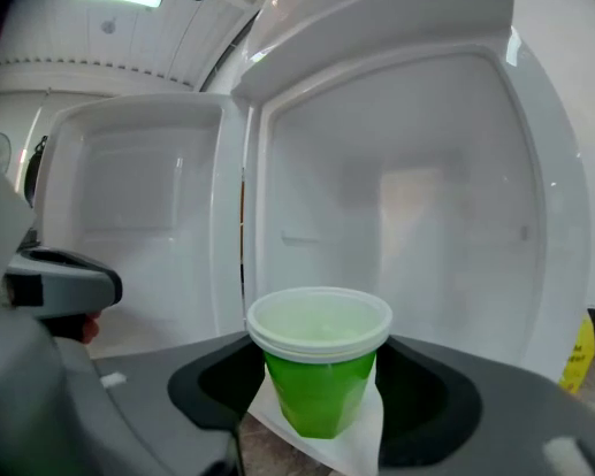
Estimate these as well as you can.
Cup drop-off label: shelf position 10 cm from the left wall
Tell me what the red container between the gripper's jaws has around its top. The container is green, with a white rim.
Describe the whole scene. A gripper with grey and black jaws holds a green cup with a white rim in front of a glossy white, empty compartment that stands open. Another white recessed panel is on the left, with part of a hand and a second grey device nearby. A white ceiling with a light is visible at the top, and something yellow is at the right edge.
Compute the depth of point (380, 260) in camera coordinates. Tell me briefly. About 23.5 centimeters.
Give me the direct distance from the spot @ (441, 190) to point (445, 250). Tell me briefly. approx 8.1 centimeters
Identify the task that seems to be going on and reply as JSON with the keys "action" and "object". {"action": "holding and moving with a gripper", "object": "green cup with a white rim"}
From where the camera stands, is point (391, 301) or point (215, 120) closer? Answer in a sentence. Point (215, 120) is the nearer one.
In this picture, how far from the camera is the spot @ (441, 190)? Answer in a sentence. I'd estimate 18.3 centimeters.
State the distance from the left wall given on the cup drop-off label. The label gives a distance of 10 cm from the left wall.
